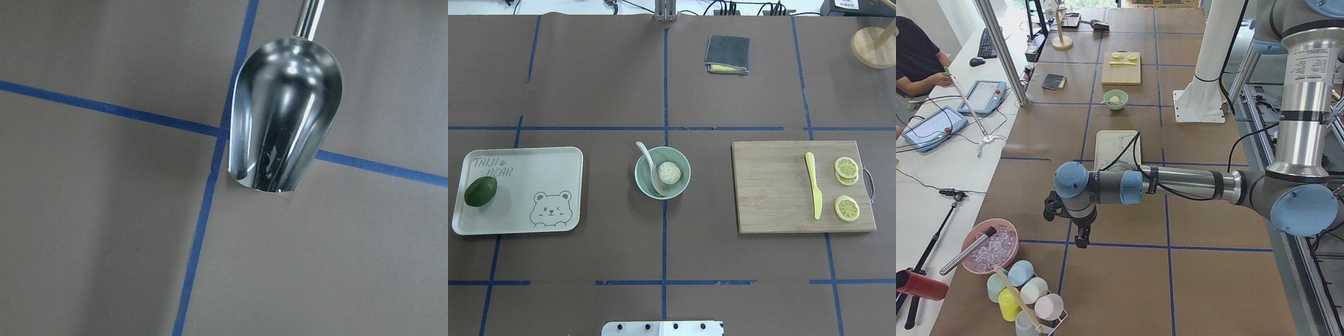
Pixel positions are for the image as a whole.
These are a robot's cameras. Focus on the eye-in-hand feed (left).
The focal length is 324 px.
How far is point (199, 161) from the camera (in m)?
0.338
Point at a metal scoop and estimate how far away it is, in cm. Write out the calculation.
Position in the image: (287, 120)
Endpoints: (233, 88), (340, 101)
Size in pixels = sqrt((340 - 233)^2 + (101 - 88)^2) = 108 px
Physical size: about 9.7 cm
Distance = focal length * physical size / size in pixels = 324 * 9.7 / 108 = 29.1 cm
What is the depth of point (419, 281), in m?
0.333
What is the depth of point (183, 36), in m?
0.335
